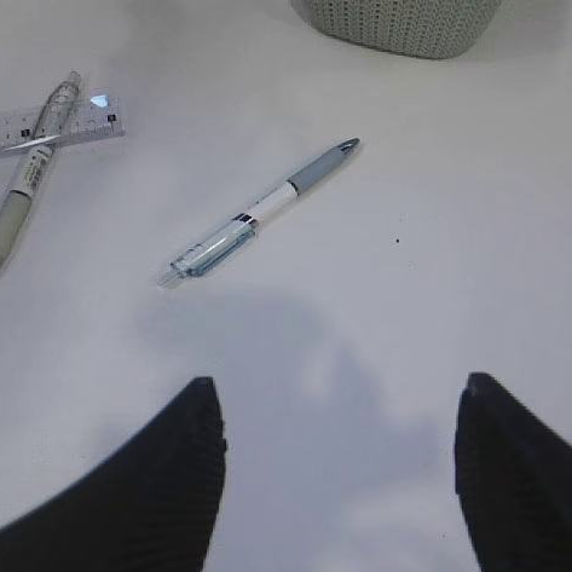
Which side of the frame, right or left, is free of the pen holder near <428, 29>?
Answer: left
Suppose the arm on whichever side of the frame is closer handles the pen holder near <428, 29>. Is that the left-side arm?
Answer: no
